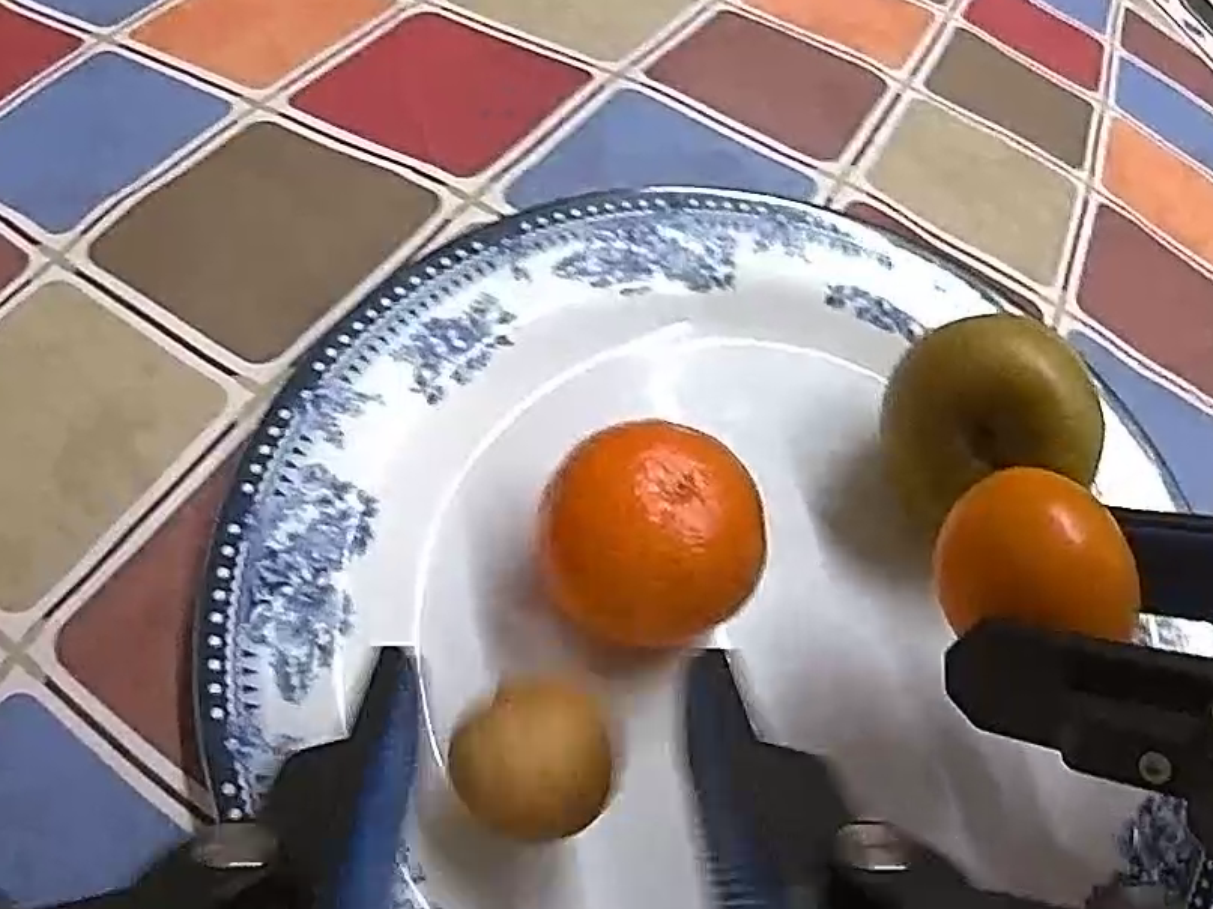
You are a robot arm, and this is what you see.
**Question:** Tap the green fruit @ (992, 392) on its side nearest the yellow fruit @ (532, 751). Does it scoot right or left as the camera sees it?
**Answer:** right

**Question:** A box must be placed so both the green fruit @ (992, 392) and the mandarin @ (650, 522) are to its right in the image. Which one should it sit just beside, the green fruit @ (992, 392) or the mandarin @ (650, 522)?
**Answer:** the mandarin

